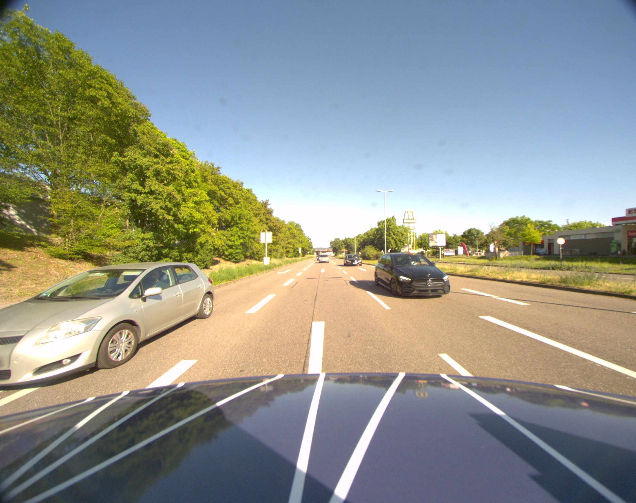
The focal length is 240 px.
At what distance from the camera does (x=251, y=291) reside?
450 inches

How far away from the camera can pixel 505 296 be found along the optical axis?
26.8 feet

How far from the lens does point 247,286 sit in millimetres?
13341

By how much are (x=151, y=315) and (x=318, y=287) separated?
322 inches

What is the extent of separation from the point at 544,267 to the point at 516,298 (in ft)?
72.9

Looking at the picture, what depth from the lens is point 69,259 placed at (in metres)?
11.4

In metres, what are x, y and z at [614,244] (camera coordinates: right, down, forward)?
(41.44, -1.01, 31.91)

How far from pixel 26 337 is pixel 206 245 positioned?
1751 cm

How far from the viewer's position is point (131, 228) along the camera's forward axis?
13.8 metres

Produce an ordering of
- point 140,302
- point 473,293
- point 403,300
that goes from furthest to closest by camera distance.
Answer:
point 473,293
point 403,300
point 140,302

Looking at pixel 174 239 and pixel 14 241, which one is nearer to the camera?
pixel 14 241

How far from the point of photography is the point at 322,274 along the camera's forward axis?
61.6 ft

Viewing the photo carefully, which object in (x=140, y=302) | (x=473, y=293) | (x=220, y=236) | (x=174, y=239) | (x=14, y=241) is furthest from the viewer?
(x=220, y=236)

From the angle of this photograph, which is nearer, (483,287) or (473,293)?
(473,293)

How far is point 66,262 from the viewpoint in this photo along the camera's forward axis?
11.7 meters

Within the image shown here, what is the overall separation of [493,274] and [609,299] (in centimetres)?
544

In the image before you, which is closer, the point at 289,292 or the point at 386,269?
the point at 386,269

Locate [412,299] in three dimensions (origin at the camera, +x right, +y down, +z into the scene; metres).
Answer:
(3.32, 1.67, 8.15)

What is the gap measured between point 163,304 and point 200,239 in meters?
15.7

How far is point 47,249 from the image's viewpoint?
11823 millimetres

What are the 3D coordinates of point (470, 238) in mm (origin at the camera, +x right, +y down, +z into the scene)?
(42585, -3453, 64638)

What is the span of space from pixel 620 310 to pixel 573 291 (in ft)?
7.79

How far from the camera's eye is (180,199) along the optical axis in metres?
13.6
